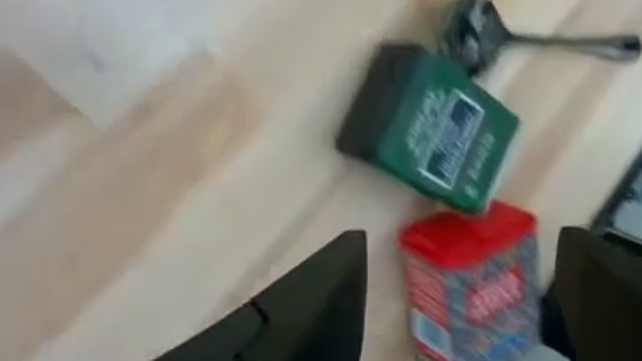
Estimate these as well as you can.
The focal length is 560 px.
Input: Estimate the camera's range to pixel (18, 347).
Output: about 22.7 centimeters
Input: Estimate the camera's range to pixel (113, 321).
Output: about 24.1 centimeters
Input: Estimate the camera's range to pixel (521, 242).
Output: about 28.0 centimeters
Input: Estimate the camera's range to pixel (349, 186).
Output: about 27.7 centimeters
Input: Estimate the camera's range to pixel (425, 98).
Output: about 25.0 centimeters
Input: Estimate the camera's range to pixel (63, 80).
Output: about 21.2 centimeters
